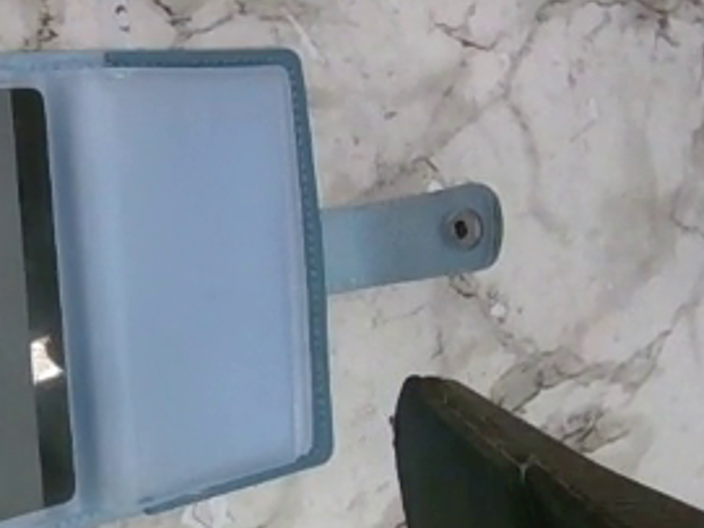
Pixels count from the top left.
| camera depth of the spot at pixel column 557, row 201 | 36.9 centimeters. |
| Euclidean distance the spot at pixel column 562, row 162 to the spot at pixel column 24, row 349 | 20.5 centimeters. |
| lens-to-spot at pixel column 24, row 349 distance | 21.8 centimeters. |
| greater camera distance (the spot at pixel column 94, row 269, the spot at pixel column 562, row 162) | The spot at pixel column 562, row 162. |
